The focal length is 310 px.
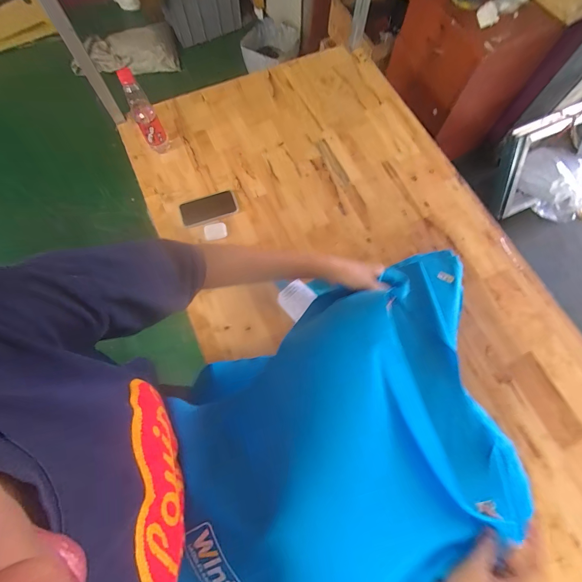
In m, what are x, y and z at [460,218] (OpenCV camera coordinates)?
(0.442, -0.189, 0.812)

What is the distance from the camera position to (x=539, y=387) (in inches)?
26.63

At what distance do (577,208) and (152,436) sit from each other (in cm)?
229.4

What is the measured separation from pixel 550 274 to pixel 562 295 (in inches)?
4.84

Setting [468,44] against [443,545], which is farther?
[468,44]

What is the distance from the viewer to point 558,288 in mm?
1503

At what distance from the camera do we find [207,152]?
2.841 feet

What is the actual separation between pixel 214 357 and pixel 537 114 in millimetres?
1975

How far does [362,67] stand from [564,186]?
143.5 centimetres

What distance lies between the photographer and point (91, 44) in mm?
1955

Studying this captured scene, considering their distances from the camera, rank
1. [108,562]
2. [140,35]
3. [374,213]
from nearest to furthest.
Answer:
[108,562] < [374,213] < [140,35]

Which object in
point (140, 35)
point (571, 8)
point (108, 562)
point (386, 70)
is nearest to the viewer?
point (108, 562)

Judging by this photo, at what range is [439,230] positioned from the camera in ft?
2.63

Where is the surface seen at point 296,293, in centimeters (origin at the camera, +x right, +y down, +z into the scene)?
(1.3, 0.7, 73.1)

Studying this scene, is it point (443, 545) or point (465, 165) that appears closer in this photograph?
point (443, 545)

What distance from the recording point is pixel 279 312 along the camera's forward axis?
717 mm

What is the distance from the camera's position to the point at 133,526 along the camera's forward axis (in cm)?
26.3

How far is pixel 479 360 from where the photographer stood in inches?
27.50

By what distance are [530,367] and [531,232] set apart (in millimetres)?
1349

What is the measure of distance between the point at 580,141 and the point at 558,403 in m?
1.88

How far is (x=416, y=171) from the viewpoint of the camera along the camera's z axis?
0.86 metres

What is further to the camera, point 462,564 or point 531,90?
point 531,90

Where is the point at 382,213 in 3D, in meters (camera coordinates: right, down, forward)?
(0.238, -0.203, 0.814)
